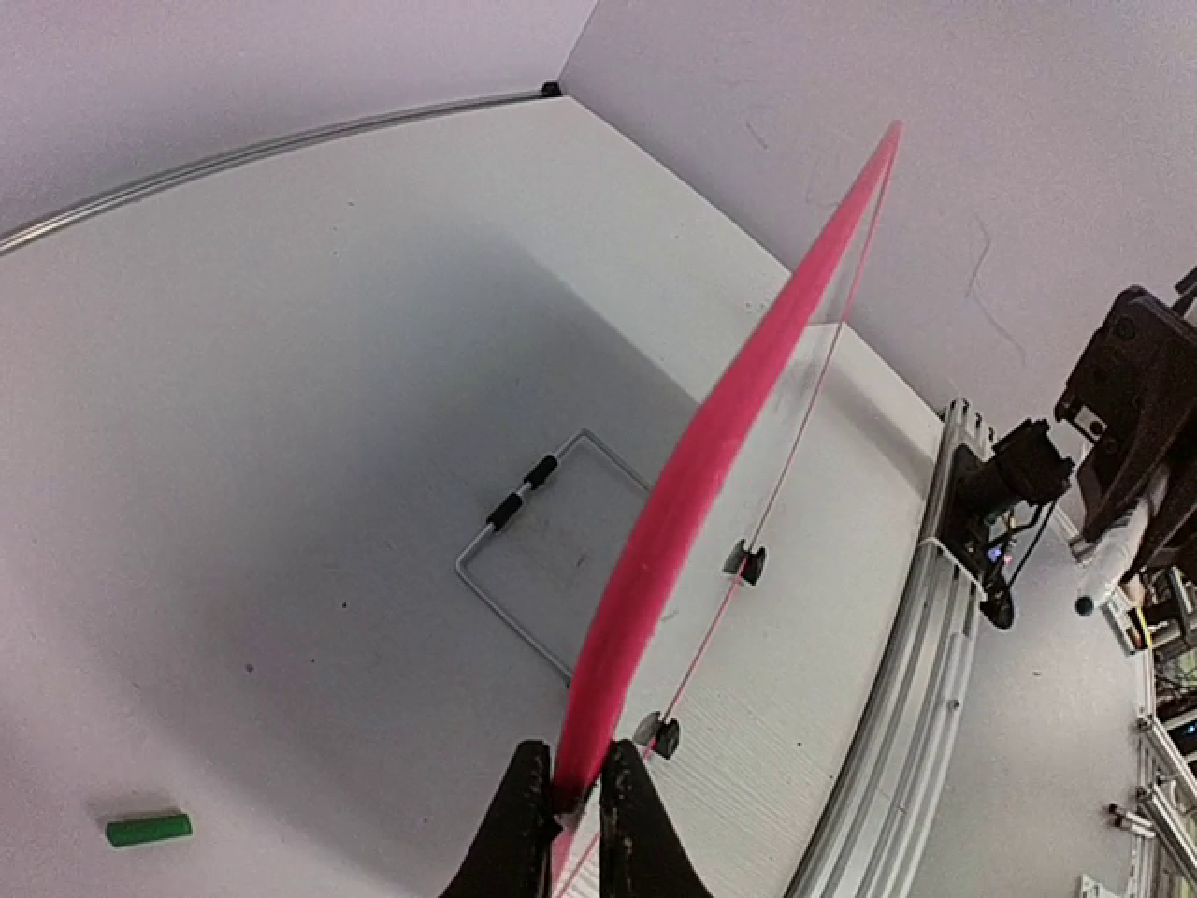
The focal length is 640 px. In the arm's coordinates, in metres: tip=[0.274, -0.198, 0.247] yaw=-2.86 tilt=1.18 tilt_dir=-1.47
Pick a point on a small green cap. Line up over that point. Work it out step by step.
Small green cap: pixel (148, 824)
Spot straight below the gripper: (385, 831)
Error right in the picture ≈ -0.116 m
Error up in the picture ≈ -0.023 m
Picture right, in the arm's axes = (cos(yaw), sin(yaw)) = (cos(-2.86), sin(-2.86)) = (-0.961, -0.278)
Picture up, in the arm's axes = (-sin(yaw), cos(yaw)) = (0.278, -0.961)
Move = error right × picture right + error up × picture up = -0.116 × (-0.961, -0.278) + (-0.023) × (0.278, -0.961) = (0.105, 0.054) m
Goal = tip + move = (0.274, -0.198) + (0.105, 0.054) = (0.379, -0.144) m
Distance to move = √(0.105² + 0.054²) = 0.118 m
Lined up to begin with (within 0.02 m)? 0.118 ≥ 0.02, so no
